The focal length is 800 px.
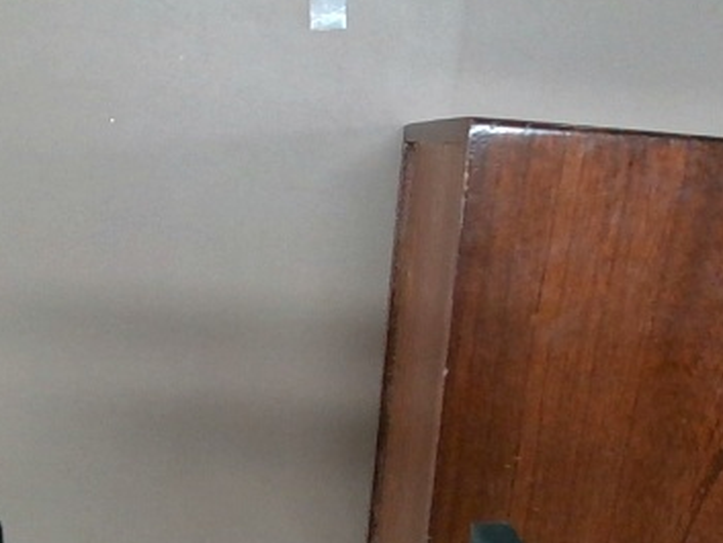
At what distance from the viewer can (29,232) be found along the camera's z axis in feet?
1.764

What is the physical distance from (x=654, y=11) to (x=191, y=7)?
31.7 centimetres

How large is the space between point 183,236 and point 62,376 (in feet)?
0.441

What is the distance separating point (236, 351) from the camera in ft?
1.854

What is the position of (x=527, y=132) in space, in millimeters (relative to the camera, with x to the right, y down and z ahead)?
(71, -60, 349)

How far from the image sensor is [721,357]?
374 millimetres

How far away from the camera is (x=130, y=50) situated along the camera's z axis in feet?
1.723

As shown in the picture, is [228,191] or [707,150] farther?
[228,191]

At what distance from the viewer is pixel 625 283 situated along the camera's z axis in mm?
364

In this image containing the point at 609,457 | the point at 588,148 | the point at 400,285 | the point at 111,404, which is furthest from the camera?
the point at 111,404

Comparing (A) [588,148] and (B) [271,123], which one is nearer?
(A) [588,148]

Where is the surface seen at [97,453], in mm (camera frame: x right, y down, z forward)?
(-193, 133, 567)

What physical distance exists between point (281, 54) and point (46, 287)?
0.764 ft

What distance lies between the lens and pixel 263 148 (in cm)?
54.4

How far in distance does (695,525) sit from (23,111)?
1.541ft

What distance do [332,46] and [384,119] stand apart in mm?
61

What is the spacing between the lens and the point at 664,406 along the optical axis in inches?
14.77

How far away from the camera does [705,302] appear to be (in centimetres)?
36.9

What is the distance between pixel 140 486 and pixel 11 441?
0.099 m

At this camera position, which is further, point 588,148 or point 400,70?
point 400,70

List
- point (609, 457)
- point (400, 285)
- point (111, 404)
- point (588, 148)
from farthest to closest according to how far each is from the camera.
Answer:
1. point (111, 404)
2. point (400, 285)
3. point (609, 457)
4. point (588, 148)

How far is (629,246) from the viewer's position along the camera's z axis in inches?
14.22

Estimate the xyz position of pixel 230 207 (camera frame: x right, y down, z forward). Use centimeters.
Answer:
(-9.2, -4.5, 54.9)
